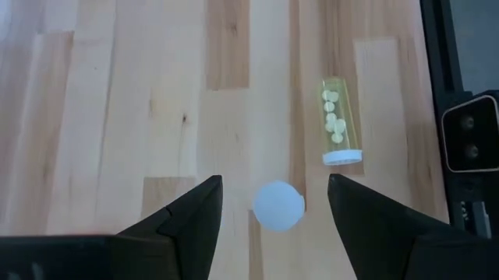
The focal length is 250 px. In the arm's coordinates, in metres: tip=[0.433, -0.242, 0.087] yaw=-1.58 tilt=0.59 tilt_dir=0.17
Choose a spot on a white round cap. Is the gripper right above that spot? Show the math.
White round cap: pixel (277, 202)
Going straight down, the gripper lands at: (276, 189)
Offset right in the picture ≈ 0.001 m
Offset up in the picture ≈ -0.007 m
Picture right, in the arm's axes = (cos(yaw), sin(yaw)) = (cos(-1.58), sin(-1.58)) = (-0.009, -1.000)
Picture up, in the arm's axes = (-sin(yaw), cos(yaw)) = (1.000, -0.009)
Move = offset right × picture right + offset up × picture up = 0.001 × (-0.009, -1.000) + (-0.007) × (1.000, -0.009) = (-0.007, -0.001) m
Goal = tip + move = (0.433, -0.242) + (-0.007, -0.001) = (0.426, -0.243) m
Length of the move = √((-0.007)² + (-0.001)²) = 0.007 m
Lined up (within 0.02 m)? 0.007 < 0.02, so yes
